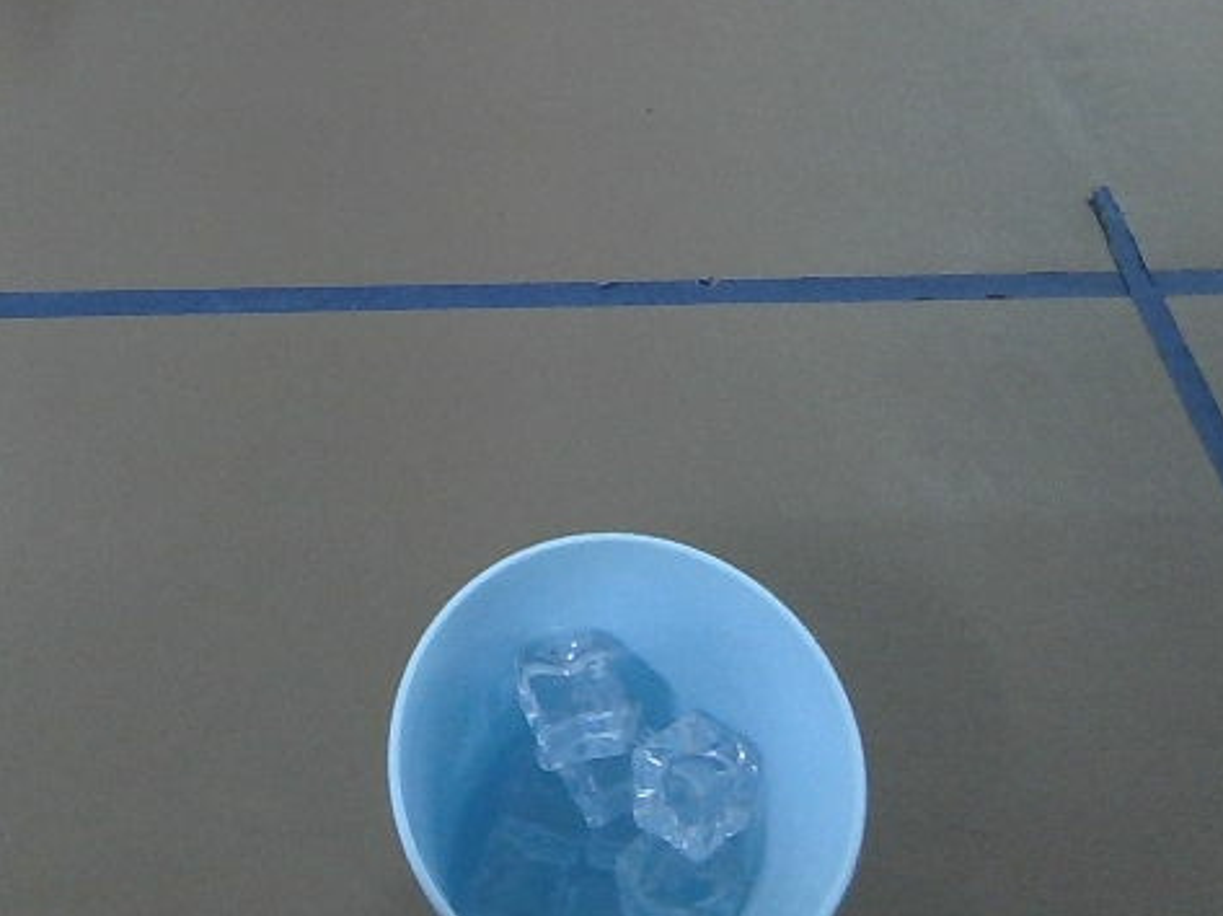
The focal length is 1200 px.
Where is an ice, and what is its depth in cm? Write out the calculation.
Position in the image: (699, 764)
Edge pixels: (636, 748), (750, 819)
Apparent size = sqrt((750 - 636)^2 + (819 - 748)^2) = 134 px
True size ≈ 2.5 cm
Distance from the camera = focal length * true size / apparent size = 1200 * 2.5 / 134 = 22.4 cm
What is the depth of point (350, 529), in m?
0.311
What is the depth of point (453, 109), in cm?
41.1
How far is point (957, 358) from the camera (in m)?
0.351
